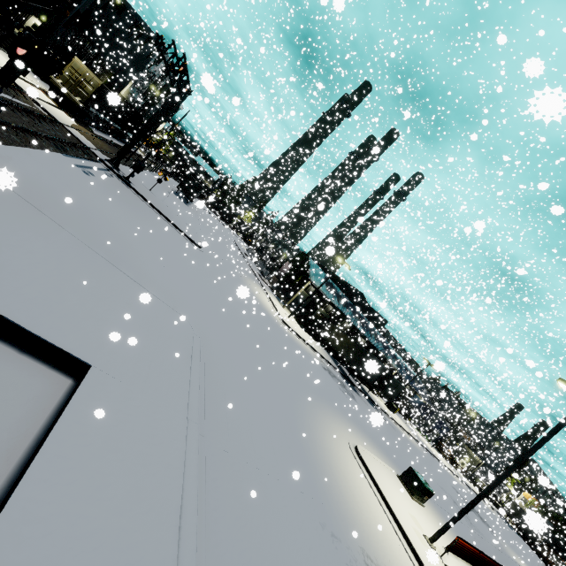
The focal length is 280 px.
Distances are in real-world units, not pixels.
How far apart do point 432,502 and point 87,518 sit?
23.9 meters

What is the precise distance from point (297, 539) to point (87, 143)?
27881 millimetres

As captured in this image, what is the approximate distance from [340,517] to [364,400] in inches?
1060

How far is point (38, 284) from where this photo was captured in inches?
254

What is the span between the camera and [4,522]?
3203mm

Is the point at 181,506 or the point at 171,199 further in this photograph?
the point at 171,199

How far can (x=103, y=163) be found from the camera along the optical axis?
71.9 ft

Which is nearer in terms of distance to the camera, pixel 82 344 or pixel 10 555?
pixel 10 555

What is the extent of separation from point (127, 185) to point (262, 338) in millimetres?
16444

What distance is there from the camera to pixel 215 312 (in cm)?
1567

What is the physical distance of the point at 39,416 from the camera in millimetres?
4801

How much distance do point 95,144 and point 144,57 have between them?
35.1 meters

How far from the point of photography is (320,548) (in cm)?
747

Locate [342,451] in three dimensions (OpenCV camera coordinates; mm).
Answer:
(3057, 8627, 14492)

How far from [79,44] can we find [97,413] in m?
49.6

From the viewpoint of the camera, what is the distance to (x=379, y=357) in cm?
6231

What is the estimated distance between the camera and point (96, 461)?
4484 millimetres

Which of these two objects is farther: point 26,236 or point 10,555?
point 26,236

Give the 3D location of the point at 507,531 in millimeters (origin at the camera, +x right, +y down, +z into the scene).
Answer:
(35698, 39641, 45062)

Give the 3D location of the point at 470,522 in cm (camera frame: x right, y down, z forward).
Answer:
(1772, 2266, 2681)

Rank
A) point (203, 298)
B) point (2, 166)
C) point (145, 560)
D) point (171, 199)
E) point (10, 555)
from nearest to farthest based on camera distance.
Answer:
point (10, 555), point (145, 560), point (2, 166), point (203, 298), point (171, 199)

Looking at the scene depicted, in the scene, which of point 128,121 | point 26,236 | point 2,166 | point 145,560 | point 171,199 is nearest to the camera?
point 145,560

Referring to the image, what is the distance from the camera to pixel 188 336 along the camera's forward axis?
10.3 meters
